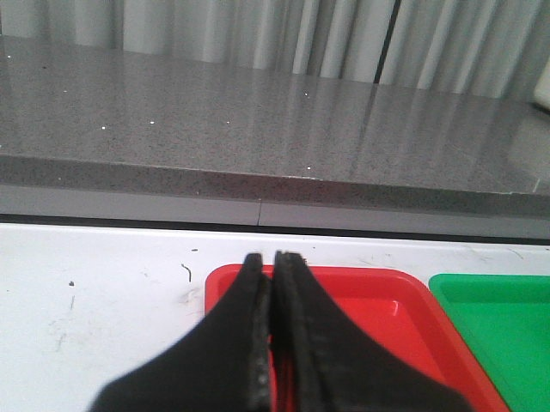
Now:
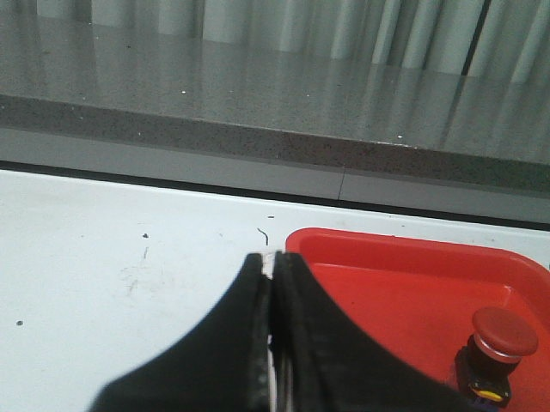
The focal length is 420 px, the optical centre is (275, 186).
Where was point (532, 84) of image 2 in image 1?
[435, 90]
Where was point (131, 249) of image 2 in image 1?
[57, 300]
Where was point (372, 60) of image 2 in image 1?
[292, 70]
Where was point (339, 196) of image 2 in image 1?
[257, 222]
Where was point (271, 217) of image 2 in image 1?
[195, 250]
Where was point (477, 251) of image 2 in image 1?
[371, 273]
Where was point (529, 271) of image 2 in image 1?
[412, 288]
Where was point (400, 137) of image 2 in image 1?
[309, 169]
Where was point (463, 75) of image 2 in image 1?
[375, 84]
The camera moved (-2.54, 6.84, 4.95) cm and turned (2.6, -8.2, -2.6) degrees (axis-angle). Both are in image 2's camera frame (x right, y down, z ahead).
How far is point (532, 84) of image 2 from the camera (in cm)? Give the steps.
Match in image 1: (435, 90)
Lens distortion: small
With the camera's turn undone = (435, 90) rotated by (-2.6, 8.2, 2.6) degrees = (511, 113)
Shift in y = 113 − 84 = 29 px
Pixels from centre = 113 − 186 = -73 px
Depth = (focal length × move down − pixels from centre × move ahead) / shift = (420 × 6.84 − (-73) × 4.95) / 29 = (2872.8 − (-361.35)) / 29 = 3234.15 / 29 = 111.5 cm
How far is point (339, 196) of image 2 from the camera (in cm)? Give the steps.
Match in image 1: (257, 222)
Lens distortion: small
With the camera's turn undone = (257, 222) rotated by (-2.6, 8.2, 2.6) degrees = (315, 242)
Shift in y = 242 − 196 = 46 px
Pixels from centre = 242 − 186 = 56 px
Depth = (focal length × move down − pixels from centre × move ahead) / shift = (420 × 6.84 − 56 × 4.95) / 46 = (2872.8 − 277.2) / 46 = 2595.6 / 46 = 56.4 cm
